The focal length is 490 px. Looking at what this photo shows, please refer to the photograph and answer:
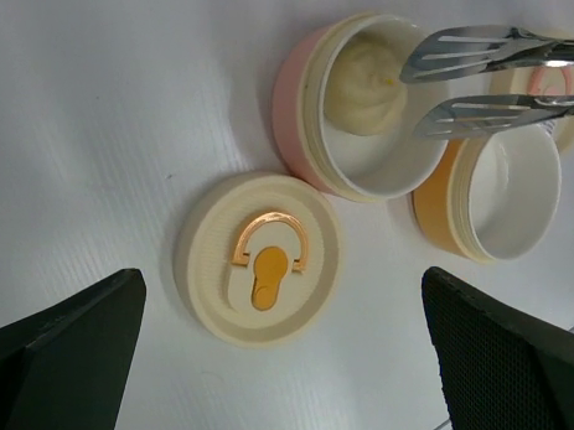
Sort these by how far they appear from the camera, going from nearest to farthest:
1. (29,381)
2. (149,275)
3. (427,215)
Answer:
(29,381), (149,275), (427,215)

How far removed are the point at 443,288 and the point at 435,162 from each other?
20.3 cm

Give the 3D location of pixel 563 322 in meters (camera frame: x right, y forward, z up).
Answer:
(0.303, 0.533, -0.118)

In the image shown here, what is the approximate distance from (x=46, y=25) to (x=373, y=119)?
7.42 inches

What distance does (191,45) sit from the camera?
0.920ft

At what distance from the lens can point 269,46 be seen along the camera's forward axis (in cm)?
30.6

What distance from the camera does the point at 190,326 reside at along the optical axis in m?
0.307

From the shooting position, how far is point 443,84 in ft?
1.037

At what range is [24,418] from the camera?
3.24 inches

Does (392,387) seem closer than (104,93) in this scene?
No

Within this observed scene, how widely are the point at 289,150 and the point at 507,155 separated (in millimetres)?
217

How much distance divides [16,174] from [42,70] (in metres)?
0.055

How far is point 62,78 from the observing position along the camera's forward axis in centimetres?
24.8

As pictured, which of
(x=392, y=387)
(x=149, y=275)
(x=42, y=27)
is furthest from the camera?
(x=392, y=387)

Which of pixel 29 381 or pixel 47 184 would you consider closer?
pixel 29 381

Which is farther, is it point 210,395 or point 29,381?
point 210,395

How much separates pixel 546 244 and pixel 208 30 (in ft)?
1.302

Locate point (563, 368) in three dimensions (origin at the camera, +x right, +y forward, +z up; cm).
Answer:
(4.2, 7.5, -2.4)

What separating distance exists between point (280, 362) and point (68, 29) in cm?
25.0

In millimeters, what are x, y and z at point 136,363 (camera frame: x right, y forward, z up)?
(-92, 292, -91)

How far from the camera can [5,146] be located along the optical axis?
0.787 feet

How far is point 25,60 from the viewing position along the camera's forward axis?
0.783 feet

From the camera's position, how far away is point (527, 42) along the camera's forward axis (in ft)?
0.730
